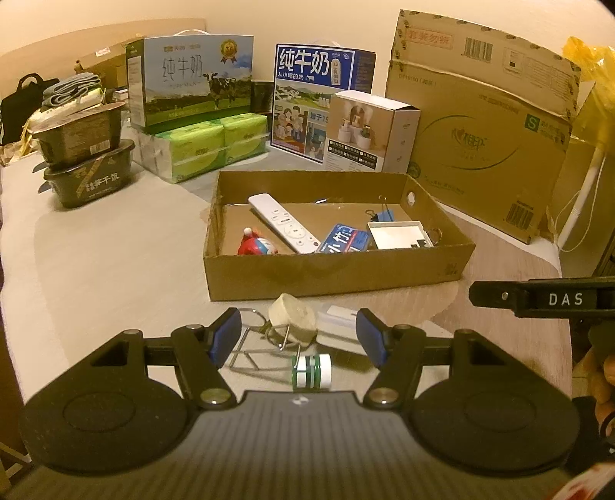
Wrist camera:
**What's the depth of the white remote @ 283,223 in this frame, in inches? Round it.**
Around 16 inches.

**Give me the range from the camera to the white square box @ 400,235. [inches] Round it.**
About 15 inches.

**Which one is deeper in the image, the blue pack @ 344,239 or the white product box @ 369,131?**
The white product box is further.

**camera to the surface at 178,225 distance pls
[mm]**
Roughly 408 millimetres from the viewpoint.

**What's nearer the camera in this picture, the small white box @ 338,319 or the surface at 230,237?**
The closer one is the small white box @ 338,319.

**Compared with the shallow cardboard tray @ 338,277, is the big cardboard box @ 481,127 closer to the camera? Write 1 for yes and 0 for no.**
0

